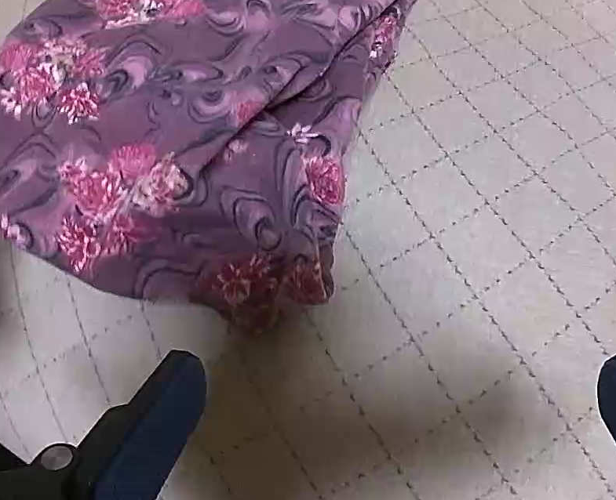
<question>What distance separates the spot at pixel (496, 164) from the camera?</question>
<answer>22.3cm</answer>
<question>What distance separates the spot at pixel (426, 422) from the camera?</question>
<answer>17.5cm</answer>
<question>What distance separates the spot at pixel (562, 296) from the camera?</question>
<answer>19.4cm</answer>
